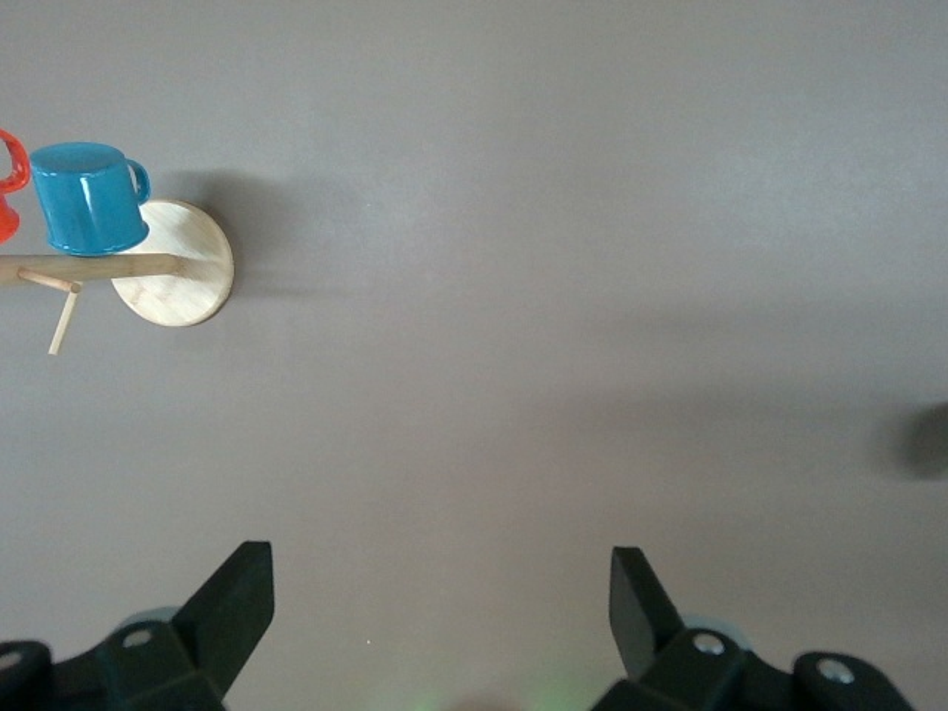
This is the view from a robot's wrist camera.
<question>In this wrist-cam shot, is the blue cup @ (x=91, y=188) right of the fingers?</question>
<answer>No.</answer>
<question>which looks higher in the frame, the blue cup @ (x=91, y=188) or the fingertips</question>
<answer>The blue cup @ (x=91, y=188) is higher in the frame.</answer>
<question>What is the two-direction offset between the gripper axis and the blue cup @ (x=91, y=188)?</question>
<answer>Shift 29.2 centimeters left and 17.2 centimeters up.</answer>
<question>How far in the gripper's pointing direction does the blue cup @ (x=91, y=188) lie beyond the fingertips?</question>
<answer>Roughly 29.4 centimeters ahead of the tips.</answer>
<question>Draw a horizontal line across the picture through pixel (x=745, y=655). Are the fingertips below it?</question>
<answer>No.</answer>
